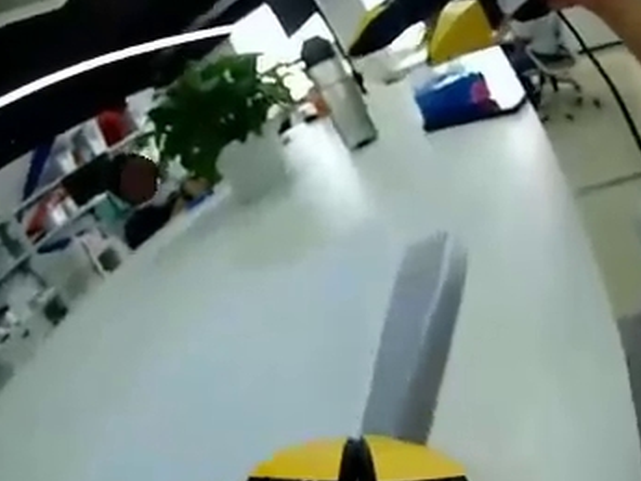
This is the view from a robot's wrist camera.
| Euclidean the grey jug seen at (340, 101)–the blue box seen at (454, 93) | 21.7 centimetres |
| distance the potted plant seen at (218, 116) to the spot at pixel (220, 227) | 22.3 centimetres |
| the potted plant seen at (218, 116) depth value | 73.2 centimetres |
| the blue box seen at (454, 93) depth from viewpoint | 61.1 centimetres |
| camera-to-spot at pixel (227, 311) distance | 38.4 centimetres |
| straight-line distance the spot at pixel (524, 257) to the spot at pixel (117, 374) | 42.7 centimetres |
